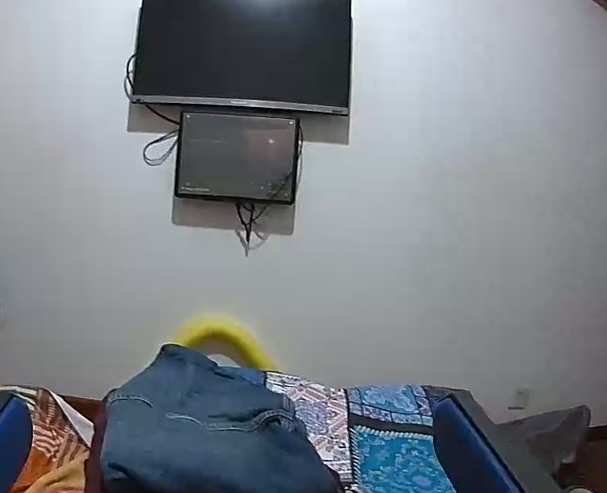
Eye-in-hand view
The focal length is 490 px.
Q1. How far off is the plain white wall at (467, 145) from whoever took this picture? I need it in m. Return JSON.
A1. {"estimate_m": 1.69}

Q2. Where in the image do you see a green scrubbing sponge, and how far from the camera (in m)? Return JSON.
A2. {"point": null, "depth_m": null}

